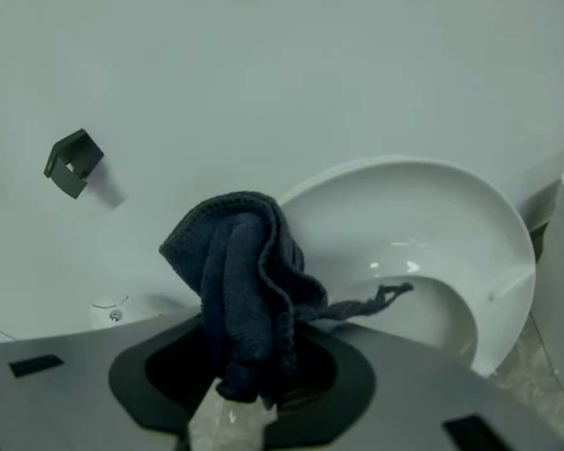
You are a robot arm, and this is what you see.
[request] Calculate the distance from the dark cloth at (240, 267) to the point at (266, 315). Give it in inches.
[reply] They're about 1.0 inches apart.
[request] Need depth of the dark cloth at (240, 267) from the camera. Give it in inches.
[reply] Looks like 3.3 inches.
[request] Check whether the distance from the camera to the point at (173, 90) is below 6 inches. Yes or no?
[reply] No
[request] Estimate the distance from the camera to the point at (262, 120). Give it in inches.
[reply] It's roughly 13.5 inches from the lens.
